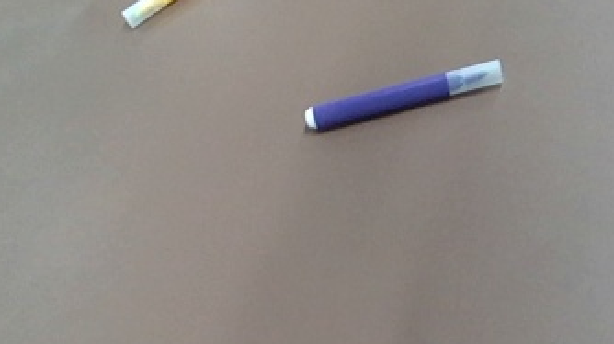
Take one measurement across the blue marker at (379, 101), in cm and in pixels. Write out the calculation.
Real span: about 13.3 cm
Edge pixels: (305, 121), (501, 71)
Apparent span = sqrt((501 - 305)^2 + (121 - 71)^2) = 202 px
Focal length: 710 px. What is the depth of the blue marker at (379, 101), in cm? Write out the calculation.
Distance from the camera = focal length * real span / apparent span = 710 * 13.3 / 202 = 46.7 cm
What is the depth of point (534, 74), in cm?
46.3
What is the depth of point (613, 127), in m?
0.42
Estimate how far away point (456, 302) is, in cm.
38.9
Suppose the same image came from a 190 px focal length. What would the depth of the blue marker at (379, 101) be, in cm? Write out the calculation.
Distance from the camera = focal length * real span / apparent span = 190 * 13.3 / 202 = 12.5 cm
